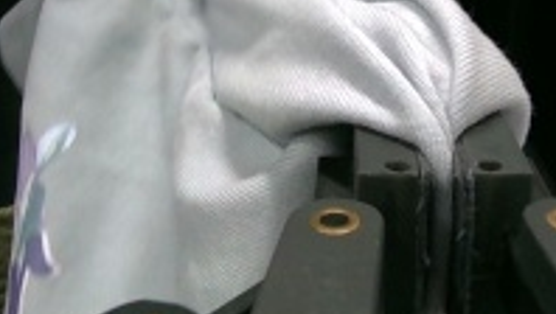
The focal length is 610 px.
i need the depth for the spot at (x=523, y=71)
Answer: 144 centimeters
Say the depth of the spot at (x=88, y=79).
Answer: 16 centimeters
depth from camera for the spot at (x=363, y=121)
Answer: 9 centimeters
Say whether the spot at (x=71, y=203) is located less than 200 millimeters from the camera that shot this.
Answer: yes
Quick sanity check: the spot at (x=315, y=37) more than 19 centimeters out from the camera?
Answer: no
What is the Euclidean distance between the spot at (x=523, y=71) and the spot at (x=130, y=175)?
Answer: 146 centimeters
